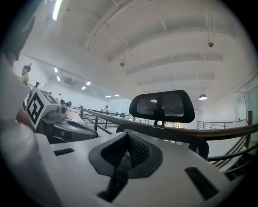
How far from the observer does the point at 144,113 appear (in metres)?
0.379

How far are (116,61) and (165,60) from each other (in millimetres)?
2517

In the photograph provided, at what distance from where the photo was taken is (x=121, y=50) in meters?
2.243

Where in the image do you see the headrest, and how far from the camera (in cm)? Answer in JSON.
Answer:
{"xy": [162, 106], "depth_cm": 32.1}

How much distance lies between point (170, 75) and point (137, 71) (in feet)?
6.863

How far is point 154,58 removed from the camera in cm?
251.1

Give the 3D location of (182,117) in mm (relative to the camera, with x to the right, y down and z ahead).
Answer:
(244, 71, 223)

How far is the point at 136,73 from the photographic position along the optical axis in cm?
372.3

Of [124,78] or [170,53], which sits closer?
[170,53]

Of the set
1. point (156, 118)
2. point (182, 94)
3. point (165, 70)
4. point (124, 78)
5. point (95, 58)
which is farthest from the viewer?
point (124, 78)

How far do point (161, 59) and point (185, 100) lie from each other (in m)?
3.334

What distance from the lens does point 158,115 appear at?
328 millimetres

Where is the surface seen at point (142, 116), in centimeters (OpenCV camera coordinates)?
(8.4, 9.2, 38.3)

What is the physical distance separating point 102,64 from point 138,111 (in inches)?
136.35

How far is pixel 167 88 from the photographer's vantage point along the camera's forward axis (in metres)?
4.200

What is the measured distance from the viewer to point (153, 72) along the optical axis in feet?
11.073

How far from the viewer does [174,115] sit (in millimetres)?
260

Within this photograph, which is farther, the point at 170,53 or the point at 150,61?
the point at 150,61
